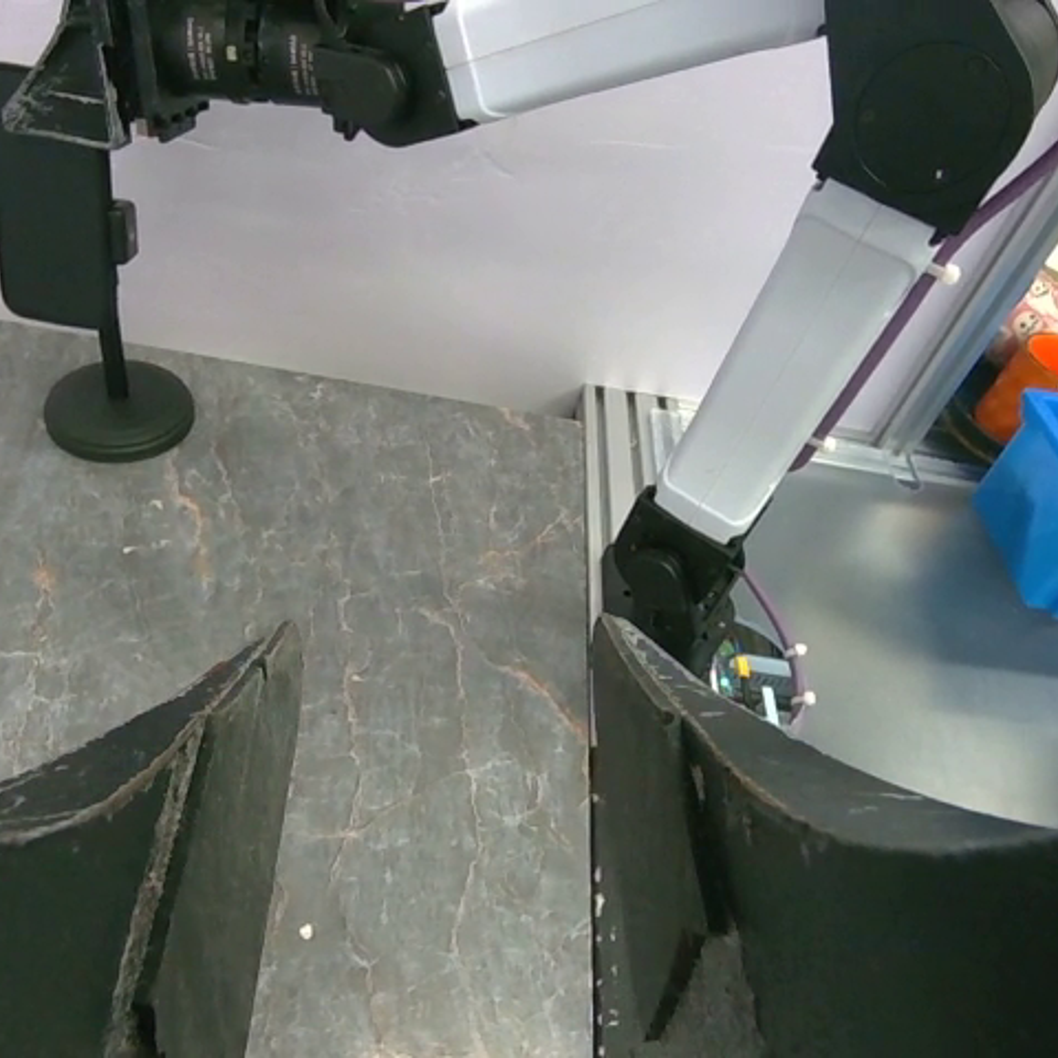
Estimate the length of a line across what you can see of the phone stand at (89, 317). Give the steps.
Actual size: about 26.8 cm
Edges: (3, 64), (138, 459)
Size in pixels = sqrt((138 - 3)^2 + (459 - 64)^2) = 417 px
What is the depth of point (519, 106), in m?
0.40
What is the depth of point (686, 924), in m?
0.09
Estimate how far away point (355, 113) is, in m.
0.43
